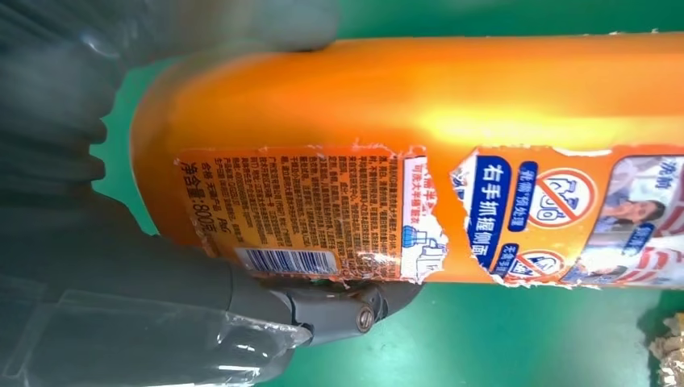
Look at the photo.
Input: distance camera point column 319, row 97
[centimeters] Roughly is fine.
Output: 10 cm
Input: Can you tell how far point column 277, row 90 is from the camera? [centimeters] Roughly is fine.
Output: 10 cm
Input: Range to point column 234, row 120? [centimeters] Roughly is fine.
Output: 10 cm
